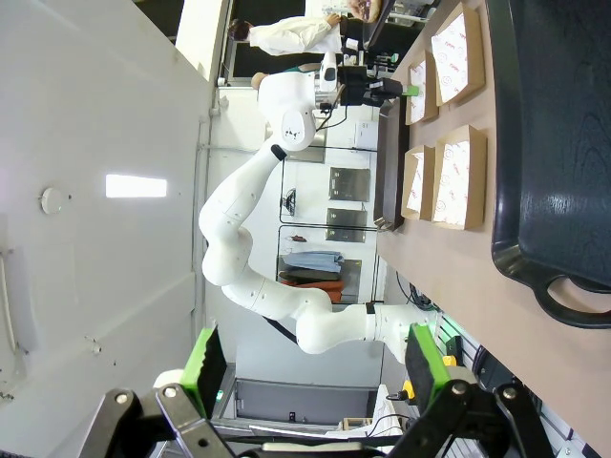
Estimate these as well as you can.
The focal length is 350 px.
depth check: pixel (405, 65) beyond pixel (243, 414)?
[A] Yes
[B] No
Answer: [B]
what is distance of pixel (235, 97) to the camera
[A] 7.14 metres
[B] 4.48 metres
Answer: [B]
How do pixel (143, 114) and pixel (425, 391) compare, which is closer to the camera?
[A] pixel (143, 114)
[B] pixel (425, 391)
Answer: [B]
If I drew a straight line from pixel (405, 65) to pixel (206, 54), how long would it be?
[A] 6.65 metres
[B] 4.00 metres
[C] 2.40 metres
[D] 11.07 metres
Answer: [B]
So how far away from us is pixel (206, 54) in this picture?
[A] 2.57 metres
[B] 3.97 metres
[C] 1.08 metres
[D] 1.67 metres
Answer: [B]
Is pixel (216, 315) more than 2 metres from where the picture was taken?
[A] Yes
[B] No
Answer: [A]
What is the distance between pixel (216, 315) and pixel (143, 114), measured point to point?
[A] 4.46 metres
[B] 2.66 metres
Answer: [B]
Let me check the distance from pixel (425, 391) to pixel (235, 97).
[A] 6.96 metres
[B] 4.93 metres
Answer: [B]
